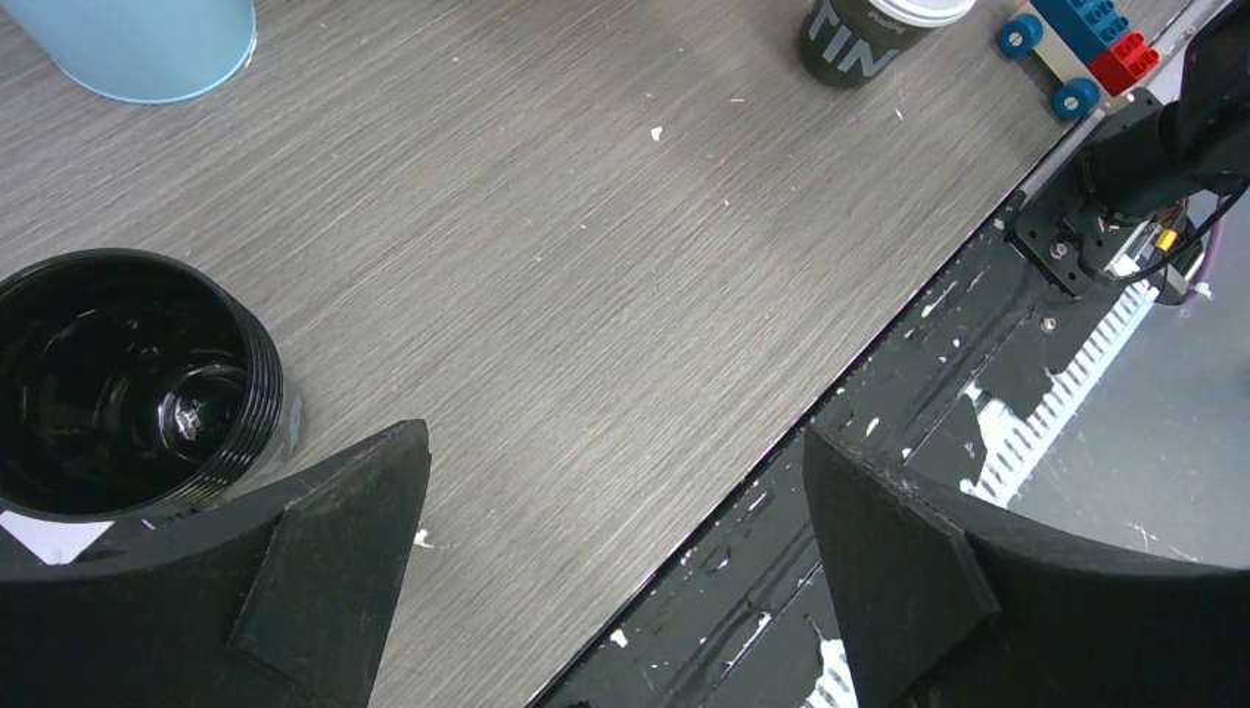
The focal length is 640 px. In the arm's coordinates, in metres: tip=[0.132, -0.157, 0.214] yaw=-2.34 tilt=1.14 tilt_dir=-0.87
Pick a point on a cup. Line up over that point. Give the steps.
Cup: pixel (149, 401)
Spot straight below the gripper: (539, 485)
Gap right in the image: about -0.176 m
Gap up in the image: about 0.030 m
Image right, in the arm's axes = (cos(yaw), sin(yaw)) = (cos(-2.34), sin(-2.34)) = (-0.696, -0.718)
Image up, in the arm's axes = (-sin(yaw), cos(yaw)) = (0.718, -0.696)
Move = gap right * image right + gap up * image up = -0.176 * (-0.696, -0.718) + 0.030 * (0.718, -0.696) = (0.144, 0.105) m
New position = tip + move = (0.132, -0.157) + (0.144, 0.105) = (0.276, -0.052) m
Distance to move = sqrt(0.144^2 + 0.105^2) = 0.178 m
Lined up already (within 0.02 m)? 0.178 >= 0.02, so no
